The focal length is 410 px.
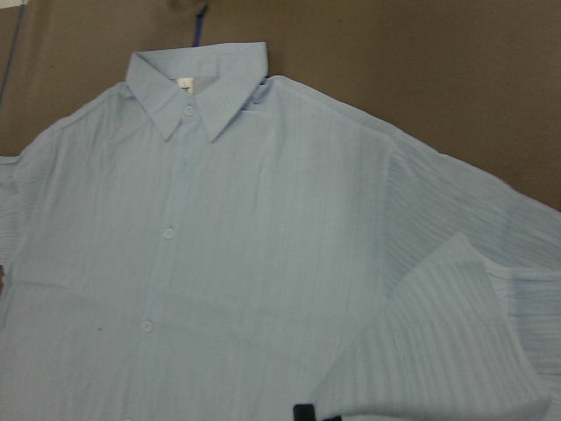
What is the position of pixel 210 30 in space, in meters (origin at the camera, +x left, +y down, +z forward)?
(0.087, -0.220, 0.497)

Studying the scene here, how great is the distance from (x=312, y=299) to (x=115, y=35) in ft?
1.53

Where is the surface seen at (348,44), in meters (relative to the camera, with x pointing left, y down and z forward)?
(-0.068, -0.169, 0.415)

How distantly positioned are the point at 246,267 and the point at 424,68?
25.7 centimetres

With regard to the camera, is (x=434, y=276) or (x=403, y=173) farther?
(x=403, y=173)

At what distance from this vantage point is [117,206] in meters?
0.51

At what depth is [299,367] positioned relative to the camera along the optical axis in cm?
37.6

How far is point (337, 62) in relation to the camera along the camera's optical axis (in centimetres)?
41.7

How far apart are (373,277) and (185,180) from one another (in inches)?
9.68

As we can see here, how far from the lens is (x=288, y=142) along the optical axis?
423 mm

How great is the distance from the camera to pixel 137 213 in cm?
49.6

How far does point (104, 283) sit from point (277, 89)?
31.2cm

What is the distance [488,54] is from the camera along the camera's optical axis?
35.5 centimetres

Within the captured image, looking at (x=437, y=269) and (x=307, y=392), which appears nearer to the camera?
(x=437, y=269)

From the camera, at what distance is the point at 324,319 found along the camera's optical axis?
0.37 metres

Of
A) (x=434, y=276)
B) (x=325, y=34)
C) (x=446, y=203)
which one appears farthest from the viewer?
(x=325, y=34)

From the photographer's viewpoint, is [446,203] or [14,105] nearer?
[446,203]

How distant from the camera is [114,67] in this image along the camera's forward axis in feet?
1.84

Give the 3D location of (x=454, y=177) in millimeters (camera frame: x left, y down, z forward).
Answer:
(-149, -27, 349)

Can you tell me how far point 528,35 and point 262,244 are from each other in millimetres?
302

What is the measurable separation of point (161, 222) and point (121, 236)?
0.06 m

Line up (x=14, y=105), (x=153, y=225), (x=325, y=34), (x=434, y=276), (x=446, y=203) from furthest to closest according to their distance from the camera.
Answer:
(x=14, y=105) > (x=153, y=225) > (x=325, y=34) > (x=446, y=203) > (x=434, y=276)

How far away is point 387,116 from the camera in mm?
384
